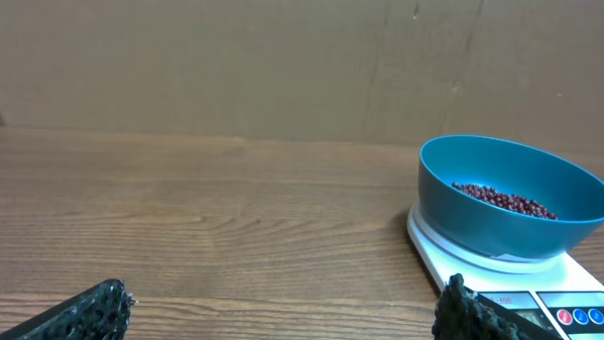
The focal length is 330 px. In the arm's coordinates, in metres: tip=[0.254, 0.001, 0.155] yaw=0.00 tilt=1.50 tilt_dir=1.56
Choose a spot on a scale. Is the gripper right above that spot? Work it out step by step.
Scale: pixel (489, 270)
Going straight down, the gripper lands: below the picture
Gap right in the picture ≈ 0.201 m
Gap up in the picture ≈ 0.160 m
Picture right, in the arm's axes = (cos(yaw), sin(yaw)) = (cos(0.00), sin(0.00)) = (1.000, 0.000)
Picture up, in the arm's axes = (-sin(yaw), cos(yaw)) = (0.000, 1.000)
Move = gap right × picture right + gap up × picture up = 0.201 × (1.000, 0.000) + 0.160 × (0.000, 1.000) = (0.201, 0.160) m
Target = tip + move = (0.254, 0.001) + (0.201, 0.160) = (0.455, 0.161) m
Length of the move = √(0.201² + 0.160²) = 0.257 m
Lined up (within 0.02 m)? 0.257 ≥ 0.02, so no
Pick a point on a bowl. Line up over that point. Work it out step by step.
Bowl: pixel (514, 199)
Going straight down, the gripper lands: below the picture
Gap right in the picture ≈ 0.266 m
Gap up in the picture ≈ 0.247 m
Picture right, in the arm's axes = (cos(yaw), sin(yaw)) = (cos(0.00), sin(0.00)) = (1.000, 0.000)
Picture up, in the arm's axes = (-sin(yaw), cos(yaw)) = (0.000, 1.000)
Move = gap right × picture right + gap up × picture up = 0.266 × (1.000, 0.000) + 0.247 × (0.000, 1.000) = (0.266, 0.247) m
Target = tip + move = (0.254, 0.001) + (0.266, 0.247) = (0.520, 0.248) m
Length of the move = √(0.266² + 0.247²) = 0.363 m
Lined up before moving (within 0.02 m)? 0.363 ≥ 0.02, so no
